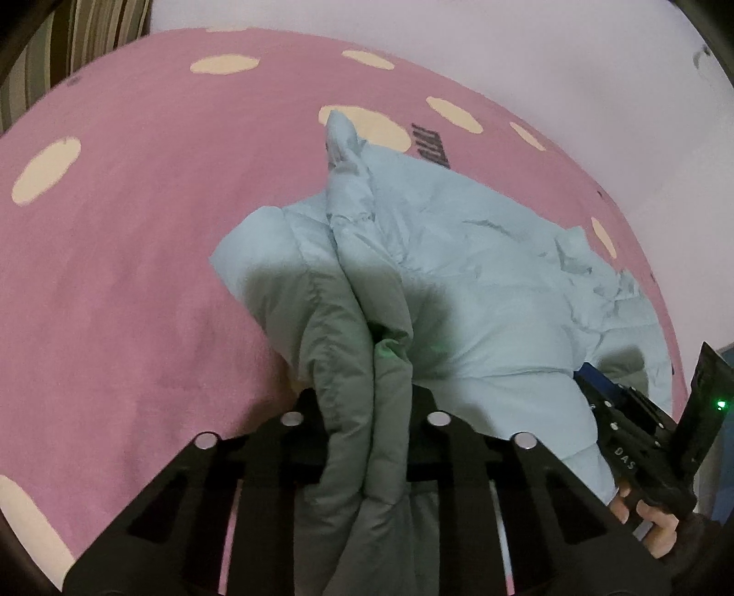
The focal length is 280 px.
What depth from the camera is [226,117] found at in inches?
7.60

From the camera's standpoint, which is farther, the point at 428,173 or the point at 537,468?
the point at 428,173

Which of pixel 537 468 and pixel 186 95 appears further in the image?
pixel 186 95

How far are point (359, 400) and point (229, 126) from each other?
23.6 centimetres

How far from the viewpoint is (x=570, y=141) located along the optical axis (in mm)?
595

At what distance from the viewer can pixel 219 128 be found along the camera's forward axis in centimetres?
18.3

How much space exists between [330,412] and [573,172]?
81.7 centimetres

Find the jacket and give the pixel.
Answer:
(481, 284)

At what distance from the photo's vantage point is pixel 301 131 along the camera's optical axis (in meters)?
0.21

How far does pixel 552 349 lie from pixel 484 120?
0.46 meters

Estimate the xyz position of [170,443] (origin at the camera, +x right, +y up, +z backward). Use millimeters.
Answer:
(-82, -61, -84)

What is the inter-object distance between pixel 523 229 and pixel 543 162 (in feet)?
1.23

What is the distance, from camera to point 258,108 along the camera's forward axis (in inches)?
8.38

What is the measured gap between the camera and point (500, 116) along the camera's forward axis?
0.49 m

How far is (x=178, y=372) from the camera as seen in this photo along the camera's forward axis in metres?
0.10

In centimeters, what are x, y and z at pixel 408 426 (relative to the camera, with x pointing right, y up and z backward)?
(1.2, -3.9, -7.7)

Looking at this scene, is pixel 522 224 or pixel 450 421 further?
pixel 522 224

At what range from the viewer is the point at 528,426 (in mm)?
121
